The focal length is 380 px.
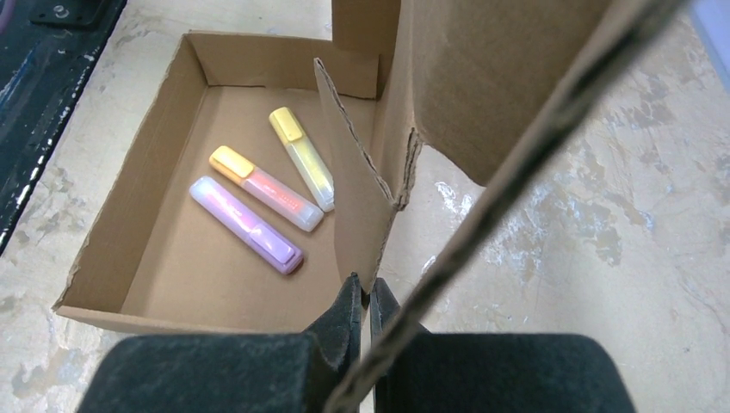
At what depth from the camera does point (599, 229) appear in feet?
1.103

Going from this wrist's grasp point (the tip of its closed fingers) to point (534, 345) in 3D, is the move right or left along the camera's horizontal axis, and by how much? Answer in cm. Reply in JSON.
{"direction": "right", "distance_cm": 1.7}

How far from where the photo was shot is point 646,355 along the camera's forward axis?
0.290 m

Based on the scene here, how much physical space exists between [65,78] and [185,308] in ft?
0.955

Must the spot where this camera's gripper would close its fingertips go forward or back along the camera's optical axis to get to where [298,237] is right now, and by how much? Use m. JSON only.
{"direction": "forward", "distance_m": 0.172}

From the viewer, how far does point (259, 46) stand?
34.6cm

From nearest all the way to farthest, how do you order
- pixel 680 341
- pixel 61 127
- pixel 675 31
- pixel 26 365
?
pixel 26 365 < pixel 680 341 < pixel 61 127 < pixel 675 31

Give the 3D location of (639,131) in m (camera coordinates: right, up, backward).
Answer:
(0.280, 0.084, -0.388)

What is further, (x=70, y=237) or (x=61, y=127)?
(x=61, y=127)

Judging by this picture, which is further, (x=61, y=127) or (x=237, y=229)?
(x=61, y=127)

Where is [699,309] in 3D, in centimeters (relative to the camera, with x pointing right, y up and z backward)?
(27.3, -8.1, -30.8)

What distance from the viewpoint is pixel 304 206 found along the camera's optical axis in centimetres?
31.9

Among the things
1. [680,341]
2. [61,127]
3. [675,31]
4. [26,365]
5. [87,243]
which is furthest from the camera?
[675,31]

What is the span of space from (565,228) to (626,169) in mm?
101

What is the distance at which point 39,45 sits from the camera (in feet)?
1.314

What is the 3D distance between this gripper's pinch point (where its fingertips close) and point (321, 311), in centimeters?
16.1

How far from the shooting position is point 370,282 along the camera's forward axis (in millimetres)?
130

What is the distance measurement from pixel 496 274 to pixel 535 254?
0.042 m

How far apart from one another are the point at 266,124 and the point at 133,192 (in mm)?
135

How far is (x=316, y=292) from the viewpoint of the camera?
0.301 m

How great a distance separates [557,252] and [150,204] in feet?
1.152

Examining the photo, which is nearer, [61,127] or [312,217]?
[312,217]

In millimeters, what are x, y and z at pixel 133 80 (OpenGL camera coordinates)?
(-252, 139, -391)

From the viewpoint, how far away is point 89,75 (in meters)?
0.392

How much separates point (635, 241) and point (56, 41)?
62.4cm

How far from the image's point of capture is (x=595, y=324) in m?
0.299

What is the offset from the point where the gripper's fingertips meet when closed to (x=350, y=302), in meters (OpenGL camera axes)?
(-0.004, -0.001, 0.036)
